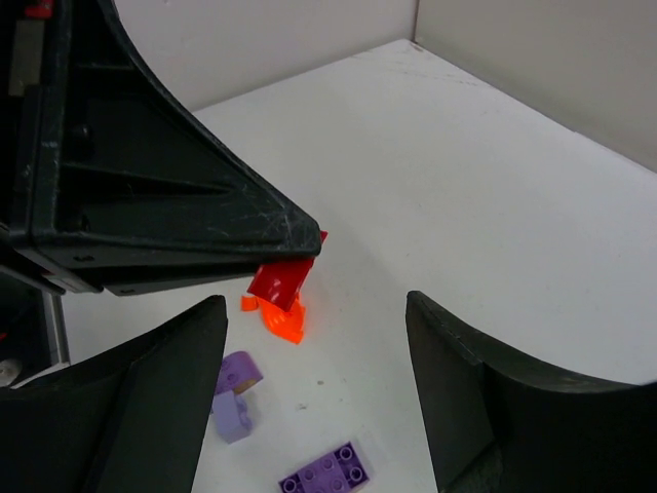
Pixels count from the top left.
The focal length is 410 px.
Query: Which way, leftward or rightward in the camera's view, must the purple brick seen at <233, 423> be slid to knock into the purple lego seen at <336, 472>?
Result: Rightward.
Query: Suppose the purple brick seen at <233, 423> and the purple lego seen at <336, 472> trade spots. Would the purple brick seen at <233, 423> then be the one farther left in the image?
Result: No.
